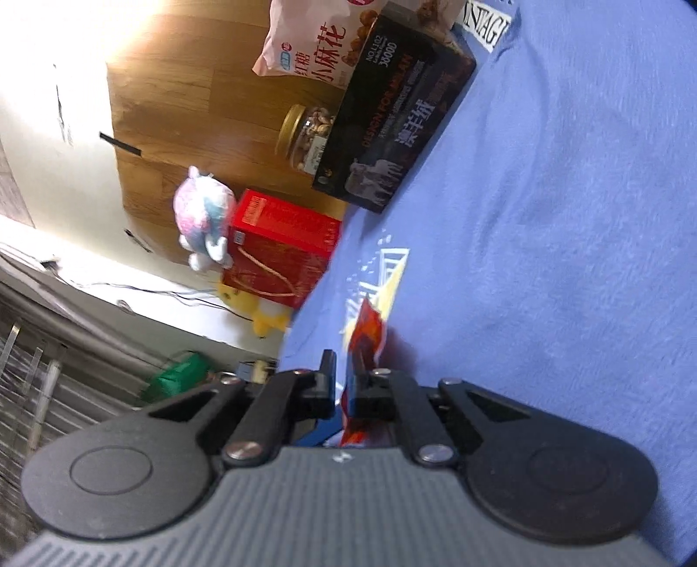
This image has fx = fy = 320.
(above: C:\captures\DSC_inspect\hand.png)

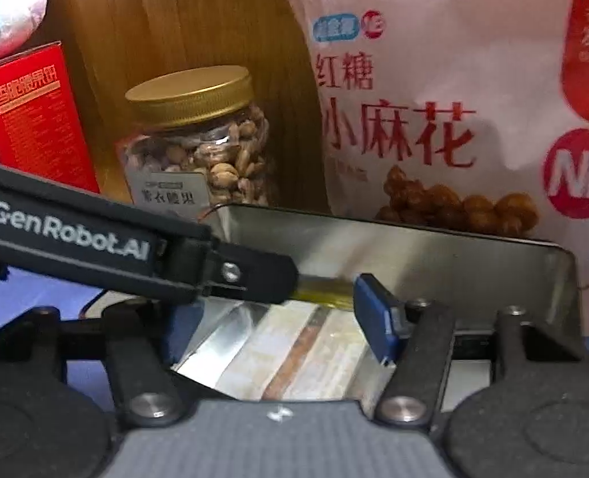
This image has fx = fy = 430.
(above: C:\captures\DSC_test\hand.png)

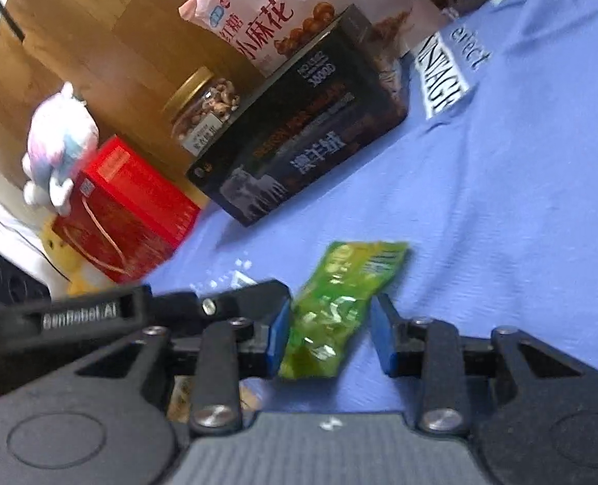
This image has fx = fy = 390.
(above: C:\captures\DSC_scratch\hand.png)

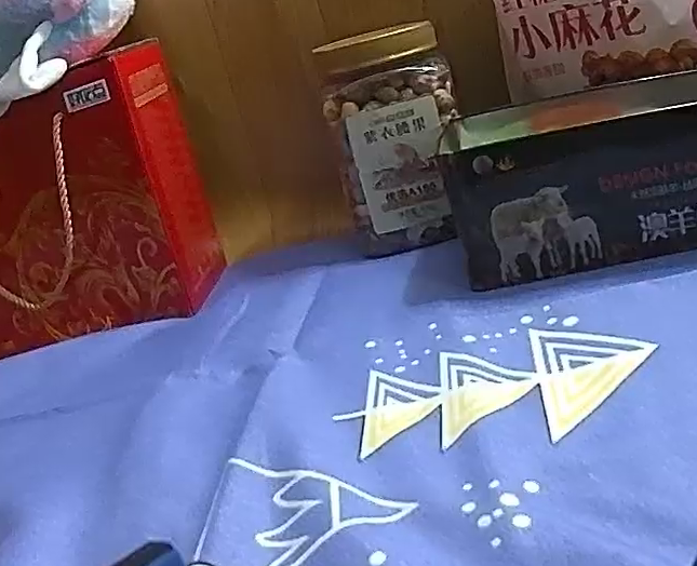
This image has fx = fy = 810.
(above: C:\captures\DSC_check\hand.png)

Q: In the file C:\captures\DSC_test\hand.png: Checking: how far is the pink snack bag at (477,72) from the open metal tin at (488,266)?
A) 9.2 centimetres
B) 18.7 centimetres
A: A
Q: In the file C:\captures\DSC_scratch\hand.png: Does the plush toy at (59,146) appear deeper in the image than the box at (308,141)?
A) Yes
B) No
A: A
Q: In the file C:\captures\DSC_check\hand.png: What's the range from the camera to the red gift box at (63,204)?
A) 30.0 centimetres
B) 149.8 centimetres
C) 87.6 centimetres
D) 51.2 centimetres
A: D
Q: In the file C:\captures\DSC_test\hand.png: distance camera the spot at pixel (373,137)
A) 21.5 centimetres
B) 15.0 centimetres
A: A
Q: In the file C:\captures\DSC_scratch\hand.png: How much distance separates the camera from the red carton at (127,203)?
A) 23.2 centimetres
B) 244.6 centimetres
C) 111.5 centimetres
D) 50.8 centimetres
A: D
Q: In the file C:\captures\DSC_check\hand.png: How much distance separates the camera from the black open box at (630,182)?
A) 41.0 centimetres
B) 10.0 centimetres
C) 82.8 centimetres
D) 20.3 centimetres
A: A
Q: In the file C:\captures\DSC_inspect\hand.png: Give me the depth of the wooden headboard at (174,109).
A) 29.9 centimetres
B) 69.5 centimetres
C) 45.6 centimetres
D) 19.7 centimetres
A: C
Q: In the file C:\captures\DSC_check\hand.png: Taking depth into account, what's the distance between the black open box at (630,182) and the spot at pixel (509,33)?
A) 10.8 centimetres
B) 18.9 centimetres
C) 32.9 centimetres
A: B
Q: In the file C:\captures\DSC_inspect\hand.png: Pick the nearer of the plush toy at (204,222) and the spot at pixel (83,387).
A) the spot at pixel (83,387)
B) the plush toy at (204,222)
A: B
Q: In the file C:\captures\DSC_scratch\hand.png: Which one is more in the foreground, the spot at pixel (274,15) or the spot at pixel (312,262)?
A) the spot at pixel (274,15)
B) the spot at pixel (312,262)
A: B
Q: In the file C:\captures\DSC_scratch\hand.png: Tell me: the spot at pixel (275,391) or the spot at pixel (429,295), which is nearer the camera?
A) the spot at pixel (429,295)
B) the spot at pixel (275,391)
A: A
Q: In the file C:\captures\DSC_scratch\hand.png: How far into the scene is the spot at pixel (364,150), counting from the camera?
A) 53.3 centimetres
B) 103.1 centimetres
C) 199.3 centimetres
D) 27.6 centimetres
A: D
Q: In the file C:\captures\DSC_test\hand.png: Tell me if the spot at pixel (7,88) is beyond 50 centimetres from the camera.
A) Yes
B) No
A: B
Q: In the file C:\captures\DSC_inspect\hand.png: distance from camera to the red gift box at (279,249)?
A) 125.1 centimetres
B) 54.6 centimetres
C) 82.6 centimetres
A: B
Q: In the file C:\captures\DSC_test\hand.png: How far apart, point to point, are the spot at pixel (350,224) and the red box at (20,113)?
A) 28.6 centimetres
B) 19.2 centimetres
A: A
